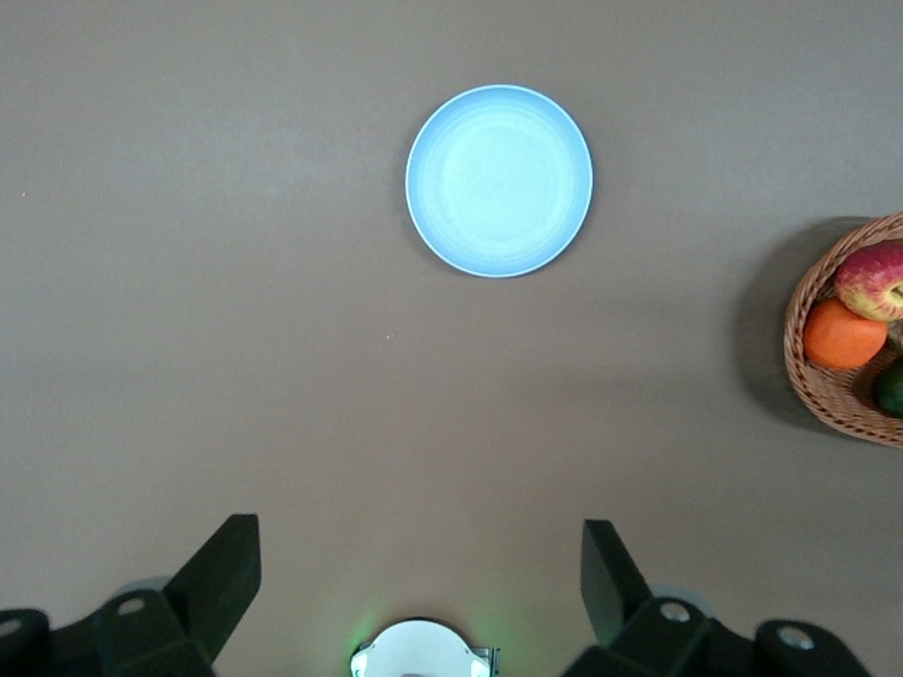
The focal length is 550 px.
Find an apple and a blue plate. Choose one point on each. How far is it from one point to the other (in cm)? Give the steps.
Apple: at (875, 277), depth ~ 50.0 cm
Blue plate: at (498, 181), depth ~ 59.6 cm
Offset across the image ~ 35.9 cm
Depth offset = 59.6 - 50.0 = 9.6 cm
Straight-line distance = sqrt(offset across the image**2 + depth offset**2) = sqrt(35.9**2 + 9.6**2) = 37.2 cm
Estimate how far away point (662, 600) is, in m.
0.111
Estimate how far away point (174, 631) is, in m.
0.094
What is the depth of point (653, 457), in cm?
66.8
